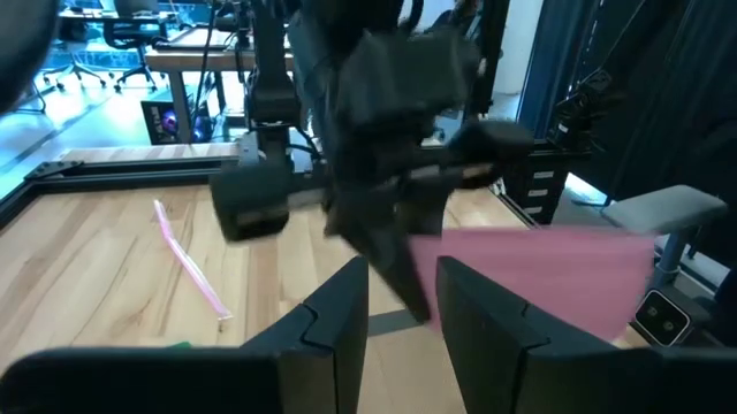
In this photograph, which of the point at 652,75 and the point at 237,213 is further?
the point at 652,75

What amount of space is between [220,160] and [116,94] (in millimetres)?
4473

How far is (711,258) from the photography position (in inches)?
73.33

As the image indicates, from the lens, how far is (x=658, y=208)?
2.399 feet

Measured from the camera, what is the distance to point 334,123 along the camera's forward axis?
208mm

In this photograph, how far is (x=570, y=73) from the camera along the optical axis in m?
2.458

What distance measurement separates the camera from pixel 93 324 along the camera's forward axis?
379 mm

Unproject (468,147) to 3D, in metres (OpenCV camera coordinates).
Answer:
(0.064, -0.042, 0.248)

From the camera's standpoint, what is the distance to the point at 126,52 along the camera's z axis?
3.963 m

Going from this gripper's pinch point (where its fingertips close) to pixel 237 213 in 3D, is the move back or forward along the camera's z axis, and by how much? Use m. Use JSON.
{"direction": "forward", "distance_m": 0.077}

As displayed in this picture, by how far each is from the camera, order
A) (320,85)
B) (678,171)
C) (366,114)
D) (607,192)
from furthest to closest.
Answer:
(607,192), (678,171), (320,85), (366,114)

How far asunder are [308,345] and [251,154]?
0.641 meters

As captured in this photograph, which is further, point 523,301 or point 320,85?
point 320,85

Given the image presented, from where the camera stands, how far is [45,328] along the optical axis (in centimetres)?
37.3

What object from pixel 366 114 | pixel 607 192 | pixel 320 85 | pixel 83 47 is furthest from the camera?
pixel 83 47

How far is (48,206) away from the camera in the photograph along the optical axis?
0.569 metres

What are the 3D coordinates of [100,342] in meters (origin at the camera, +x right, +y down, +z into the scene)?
(-0.265, 0.129, 0.361)

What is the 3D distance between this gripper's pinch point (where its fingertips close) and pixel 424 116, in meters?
0.100

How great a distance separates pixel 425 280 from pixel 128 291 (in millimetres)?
373

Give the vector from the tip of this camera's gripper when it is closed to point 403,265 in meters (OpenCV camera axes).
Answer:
(0.009, 0.013, 0.110)

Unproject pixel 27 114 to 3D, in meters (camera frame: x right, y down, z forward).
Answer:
(-3.290, -0.924, 3.532)

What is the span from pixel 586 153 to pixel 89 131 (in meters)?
3.825

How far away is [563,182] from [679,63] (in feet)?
5.393

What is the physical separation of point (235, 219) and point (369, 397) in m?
0.221

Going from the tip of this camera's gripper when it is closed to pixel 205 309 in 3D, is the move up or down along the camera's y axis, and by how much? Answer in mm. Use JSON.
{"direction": "down", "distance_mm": 89}

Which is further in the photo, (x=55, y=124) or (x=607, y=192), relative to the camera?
(x=55, y=124)

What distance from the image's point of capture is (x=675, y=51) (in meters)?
1.845
